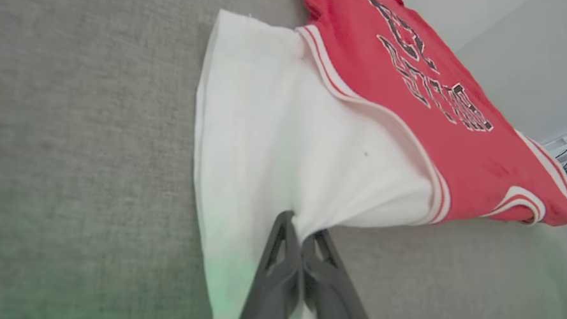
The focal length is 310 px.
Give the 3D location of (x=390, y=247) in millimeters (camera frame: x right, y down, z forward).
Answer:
(57, 47, 164)

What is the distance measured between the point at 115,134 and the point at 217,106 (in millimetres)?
39

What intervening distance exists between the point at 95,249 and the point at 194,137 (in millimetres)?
50

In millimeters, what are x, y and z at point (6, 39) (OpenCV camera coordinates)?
(-87, -38, 101)

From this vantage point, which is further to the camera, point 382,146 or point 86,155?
point 382,146

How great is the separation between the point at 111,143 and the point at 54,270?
4.1cm

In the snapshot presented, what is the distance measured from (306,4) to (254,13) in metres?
0.042

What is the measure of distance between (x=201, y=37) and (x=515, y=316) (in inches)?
11.52

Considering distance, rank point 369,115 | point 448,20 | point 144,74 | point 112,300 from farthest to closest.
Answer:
point 448,20 > point 369,115 > point 144,74 > point 112,300

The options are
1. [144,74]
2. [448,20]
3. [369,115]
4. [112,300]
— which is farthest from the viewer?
[448,20]

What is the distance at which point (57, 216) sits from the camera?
0.300ft

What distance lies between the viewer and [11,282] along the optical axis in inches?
3.20

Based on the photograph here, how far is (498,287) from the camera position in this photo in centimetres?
22.6

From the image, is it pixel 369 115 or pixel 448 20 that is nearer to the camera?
pixel 369 115

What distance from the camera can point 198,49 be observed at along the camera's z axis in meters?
0.142

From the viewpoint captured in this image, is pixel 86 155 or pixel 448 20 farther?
pixel 448 20

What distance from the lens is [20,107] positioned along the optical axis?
96mm

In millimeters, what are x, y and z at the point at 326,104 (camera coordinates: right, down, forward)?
(21, -26, 152)

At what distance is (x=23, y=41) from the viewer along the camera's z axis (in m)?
0.104

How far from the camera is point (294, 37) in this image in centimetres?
16.6

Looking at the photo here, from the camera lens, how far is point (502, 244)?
0.255m

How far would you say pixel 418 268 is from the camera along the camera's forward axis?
0.174 meters
